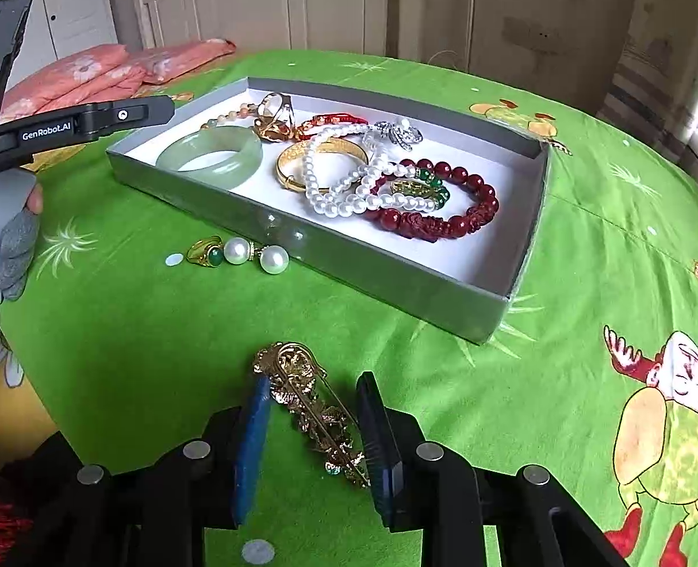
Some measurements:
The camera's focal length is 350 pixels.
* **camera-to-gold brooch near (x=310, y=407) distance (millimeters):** 121
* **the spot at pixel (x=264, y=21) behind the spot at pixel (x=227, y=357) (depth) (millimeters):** 991
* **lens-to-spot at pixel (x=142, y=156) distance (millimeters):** 249
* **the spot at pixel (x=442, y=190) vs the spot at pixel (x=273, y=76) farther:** spot at pixel (x=273, y=76)
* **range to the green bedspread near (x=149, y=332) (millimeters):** 145
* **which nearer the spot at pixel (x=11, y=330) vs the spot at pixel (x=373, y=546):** spot at pixel (x=373, y=546)
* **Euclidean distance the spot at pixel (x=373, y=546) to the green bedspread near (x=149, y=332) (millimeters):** 131
